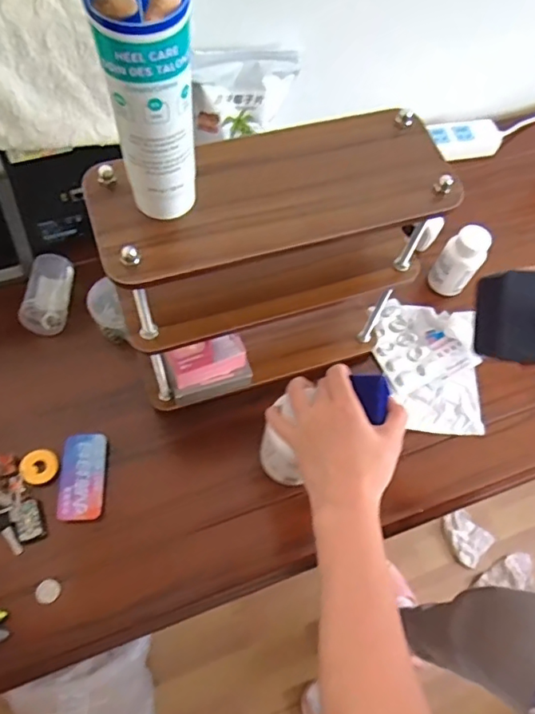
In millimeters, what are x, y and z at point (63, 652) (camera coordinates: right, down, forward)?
(-209, 302, 547)

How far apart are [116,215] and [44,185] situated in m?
0.307

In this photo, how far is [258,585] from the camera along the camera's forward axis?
0.605 metres

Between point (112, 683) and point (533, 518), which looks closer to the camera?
point (112, 683)

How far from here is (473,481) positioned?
0.645 meters

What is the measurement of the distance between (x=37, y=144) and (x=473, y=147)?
0.650 meters

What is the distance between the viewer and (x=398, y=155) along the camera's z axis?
0.454 m

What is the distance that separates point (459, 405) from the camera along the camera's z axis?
2.233 ft

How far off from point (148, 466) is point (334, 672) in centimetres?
35.5

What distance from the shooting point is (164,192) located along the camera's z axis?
14.92 inches

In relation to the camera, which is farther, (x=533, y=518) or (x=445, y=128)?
(x=533, y=518)

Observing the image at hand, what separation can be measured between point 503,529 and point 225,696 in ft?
2.423

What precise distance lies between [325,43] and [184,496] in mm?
1539

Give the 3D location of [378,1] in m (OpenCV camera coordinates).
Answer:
(0.304, -0.976, 1.472)

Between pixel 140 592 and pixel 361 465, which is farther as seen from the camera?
pixel 140 592

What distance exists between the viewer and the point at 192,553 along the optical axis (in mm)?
596

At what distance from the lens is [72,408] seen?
2.120 feet

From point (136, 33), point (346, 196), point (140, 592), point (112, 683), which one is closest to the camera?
point (136, 33)

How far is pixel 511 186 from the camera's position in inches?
33.69

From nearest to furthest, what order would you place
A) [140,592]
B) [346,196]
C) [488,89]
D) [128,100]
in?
[128,100], [346,196], [140,592], [488,89]

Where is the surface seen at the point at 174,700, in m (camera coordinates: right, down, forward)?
(-0.190, 0.700, 1.090)

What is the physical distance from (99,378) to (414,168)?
428 mm

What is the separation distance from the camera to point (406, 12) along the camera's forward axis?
1.467 meters
